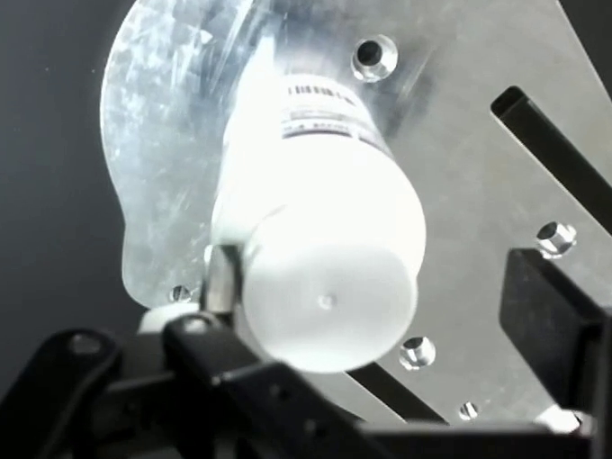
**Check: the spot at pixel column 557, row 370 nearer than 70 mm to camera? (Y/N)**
N

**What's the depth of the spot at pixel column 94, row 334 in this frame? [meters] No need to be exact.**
0.11 m

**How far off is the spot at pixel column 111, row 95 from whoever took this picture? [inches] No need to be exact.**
9 in

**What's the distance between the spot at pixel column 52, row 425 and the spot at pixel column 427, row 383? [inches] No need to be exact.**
8 in

